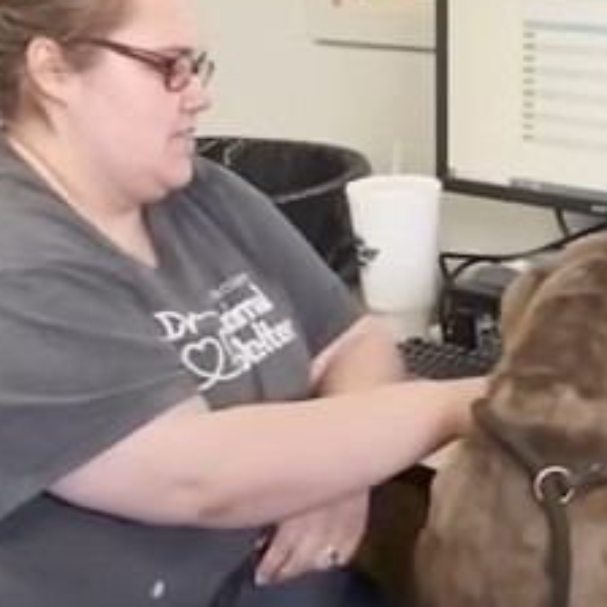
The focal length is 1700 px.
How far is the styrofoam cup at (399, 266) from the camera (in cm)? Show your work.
Endpoints: (399, 173), (399, 339)
Physical size ≈ 21.4 cm
Size in the image = 339 − 173 = 166 px
Depth = focal length × physical size ÷ size in the image = 1700 × 21.4 ÷ 166 = 219.2 cm
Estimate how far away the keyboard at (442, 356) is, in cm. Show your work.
Endpoints: (399, 347), (496, 360)
Physical size ≈ 11.5 cm
Size in the image = √((496 − 399)² + (360 − 347)²) = 98 px
Depth = focal length × physical size ÷ size in the image = 1700 × 11.5 ÷ 98 = 199.5 cm
